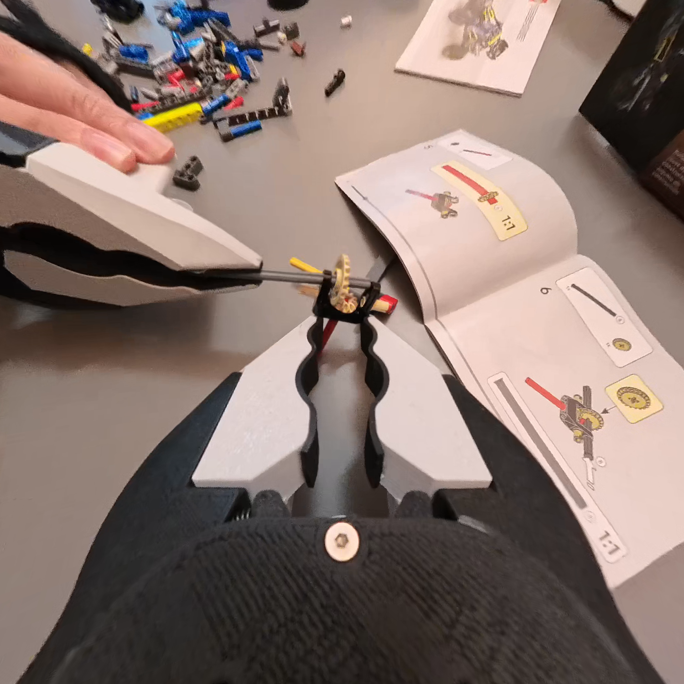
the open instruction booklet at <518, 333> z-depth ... 6.2 in.
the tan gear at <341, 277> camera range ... 4.4 in.
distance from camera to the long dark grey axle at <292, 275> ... 4.5 in.
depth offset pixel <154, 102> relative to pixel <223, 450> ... 6.9 in.
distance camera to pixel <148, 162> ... 4.2 in.
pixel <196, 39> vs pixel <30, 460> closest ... Pixel <30, 460>.
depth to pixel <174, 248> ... 3.8 in.
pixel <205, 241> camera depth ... 3.9 in.
